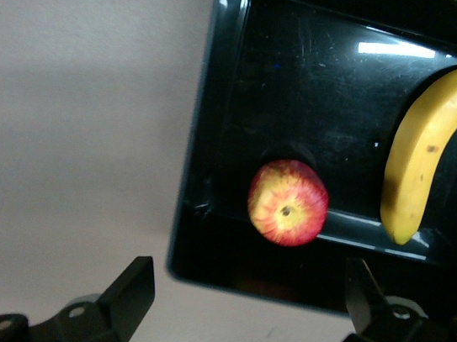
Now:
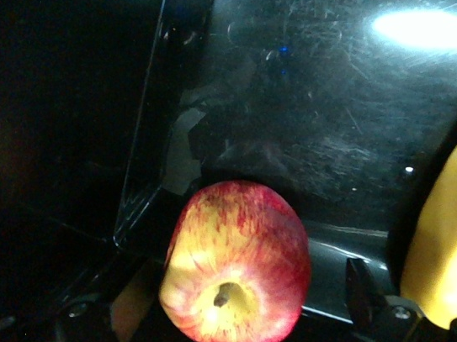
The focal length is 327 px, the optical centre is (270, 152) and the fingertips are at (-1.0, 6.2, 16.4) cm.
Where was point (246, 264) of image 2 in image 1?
[297, 191]
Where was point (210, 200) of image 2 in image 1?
[272, 167]
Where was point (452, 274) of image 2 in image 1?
[403, 195]
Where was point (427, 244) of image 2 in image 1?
[389, 184]
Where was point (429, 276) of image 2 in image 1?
[393, 200]
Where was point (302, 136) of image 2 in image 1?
[314, 131]
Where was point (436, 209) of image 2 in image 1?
[391, 164]
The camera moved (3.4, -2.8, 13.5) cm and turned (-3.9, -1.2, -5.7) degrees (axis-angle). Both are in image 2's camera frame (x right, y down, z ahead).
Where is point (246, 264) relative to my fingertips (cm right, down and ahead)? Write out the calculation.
In image 1: (297, 191)
Lens distortion: small
With the camera's turn undone = (297, 191) rotated by (3.9, 1.2, 5.7) degrees = (301, 171)
Parallax in y = 171 - 264 = -93 px
Pixels from centre = 171 - 152 = 19 px
Depth = (focal length * move down - pixels from centre * move ahead) / parallax = (327 * (-2.8) - 19 * 13.5) / (-93) = (-915.6 - 256.5) / (-93) = -1172.1 / (-93) = 12.6 cm
Right of the camera = (x - centre x) * depth / focal length = (246 - 270) * 12.6 / 327 = -0.9 cm
Down from the camera = (y - centre y) * depth / focal length = (264 - 152) * 12.6 / 327 = 4.3 cm
Offset = (right, down, depth) - fingertips = (-0.9, 4.3, 12.6) - (-1.0, 6.2, 16.4) = (0.1, -1.9, -3.8) cm
If I closed now, would that point be between the fingertips? no
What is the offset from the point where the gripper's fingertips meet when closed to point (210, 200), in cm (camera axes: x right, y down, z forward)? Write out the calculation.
In image 1: (272, 167)
Lens distortion: small
With the camera's turn undone = (272, 167) rotated by (3.9, 1.2, 5.7) degrees = (278, 145)
Parallax in x = 278 - 210 = 68 px
Pixels from centre = 278 - 270 = 8 px
Depth = (focal length * move right - pixels from centre * move ahead) / parallax = (327 * 3.4 - 8 * 13.5) / 68 = (1111.8 - 108) / 68 = 1003.8 / 68 = 14.8 cm
Right of the camera = (x - centre x) * depth / focal length = (210 - 270) * 14.8 / 327 = -2.7 cm
Down from the camera = (y - centre y) * depth / focal length = (200 - 152) * 14.8 / 327 = 2.2 cm
Offset = (right, down, depth) - fingertips = (-2.7, 2.2, 14.8) - (-1.0, 6.2, 16.4) = (-1.7, -4.0, -1.6) cm
If I closed now, would that point be between the fingertips? no
